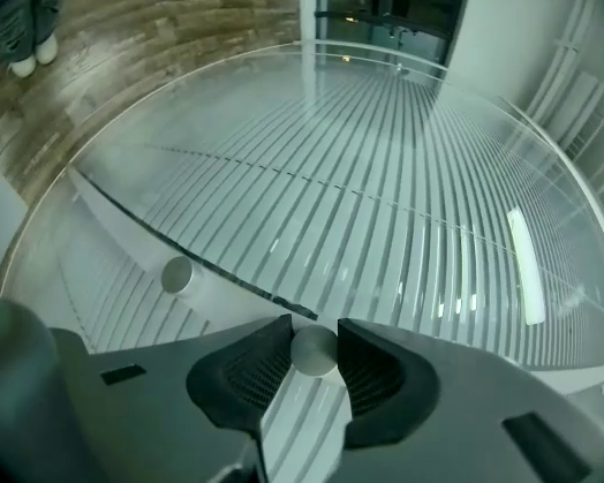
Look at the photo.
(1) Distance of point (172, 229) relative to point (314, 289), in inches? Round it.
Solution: 7
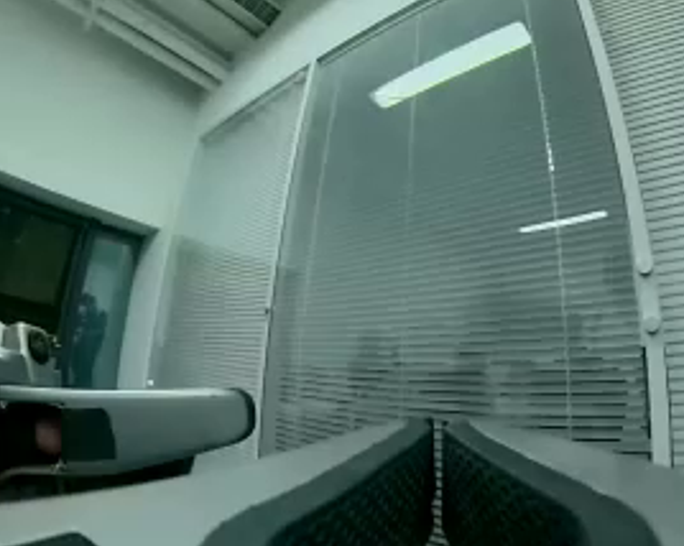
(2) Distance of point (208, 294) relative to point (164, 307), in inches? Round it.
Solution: 21
